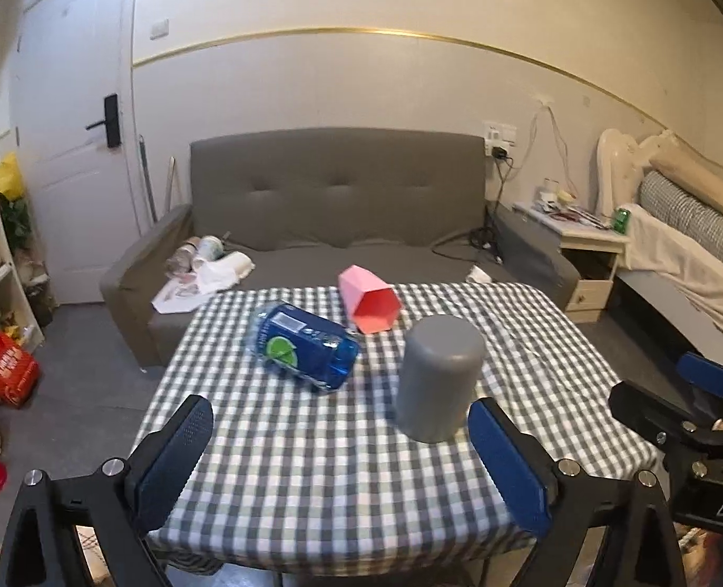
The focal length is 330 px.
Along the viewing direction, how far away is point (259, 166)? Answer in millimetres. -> The camera is 1089 mm from point (259, 166).
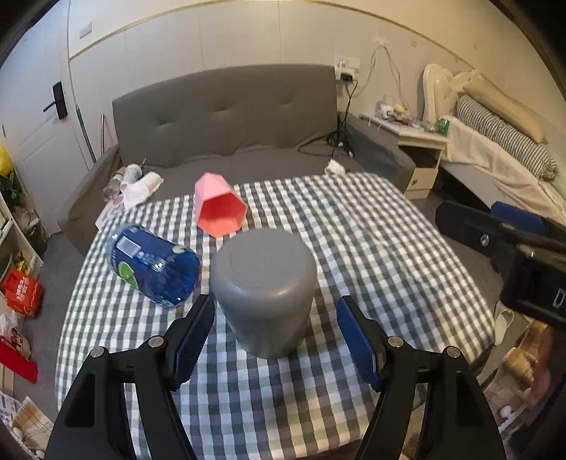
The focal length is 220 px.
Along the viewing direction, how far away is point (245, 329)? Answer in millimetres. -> The camera is 135 mm from point (245, 329).
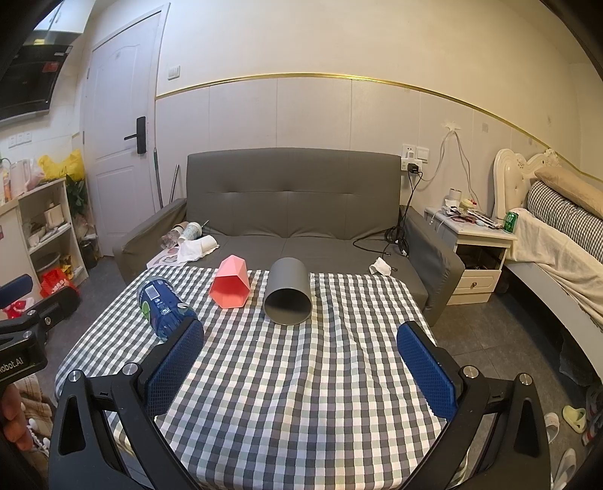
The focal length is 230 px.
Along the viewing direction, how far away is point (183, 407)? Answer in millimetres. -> The camera is 198 mm from point (183, 407).
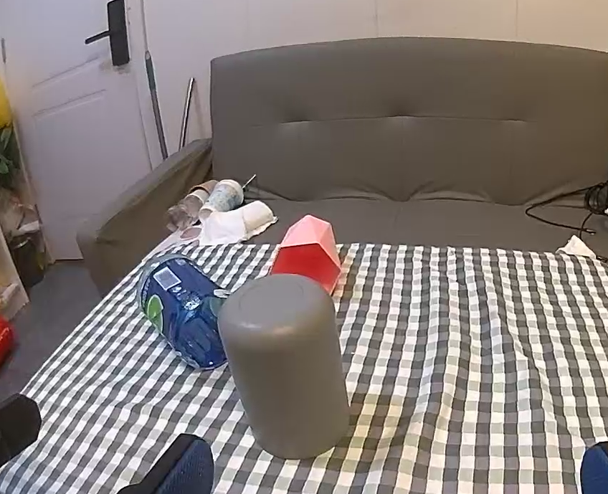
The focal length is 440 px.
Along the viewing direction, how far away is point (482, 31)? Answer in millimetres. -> The camera is 1073 mm from point (482, 31).
